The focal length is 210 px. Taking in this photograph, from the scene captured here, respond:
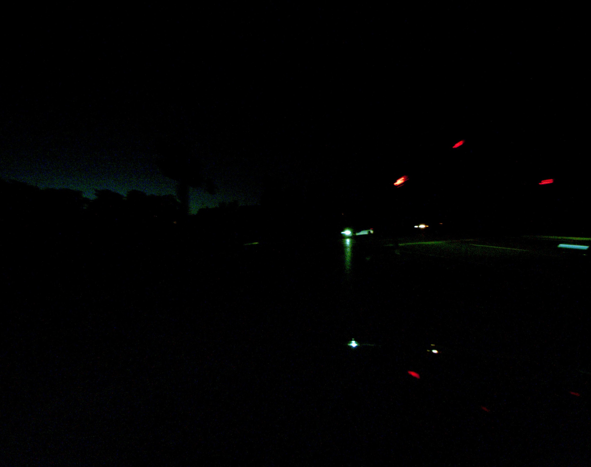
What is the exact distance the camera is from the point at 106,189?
4042 centimetres

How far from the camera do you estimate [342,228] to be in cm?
4044

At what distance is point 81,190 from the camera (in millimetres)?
41254

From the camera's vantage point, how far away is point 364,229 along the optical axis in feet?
88.0

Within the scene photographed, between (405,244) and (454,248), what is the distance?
10.4ft

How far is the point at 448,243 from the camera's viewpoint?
14357mm

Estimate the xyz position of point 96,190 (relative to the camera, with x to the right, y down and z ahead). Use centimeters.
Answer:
(-3623, -808, 3753)

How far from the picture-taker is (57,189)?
39990mm

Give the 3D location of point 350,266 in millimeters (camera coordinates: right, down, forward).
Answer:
(2284, 1305, 8834)

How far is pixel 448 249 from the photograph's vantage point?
11873 millimetres

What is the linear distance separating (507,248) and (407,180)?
41.9 meters

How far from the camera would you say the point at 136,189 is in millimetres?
63244

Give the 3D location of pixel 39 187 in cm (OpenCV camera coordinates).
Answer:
(-5037, -940, 4062)

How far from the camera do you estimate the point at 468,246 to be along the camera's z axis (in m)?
12.6
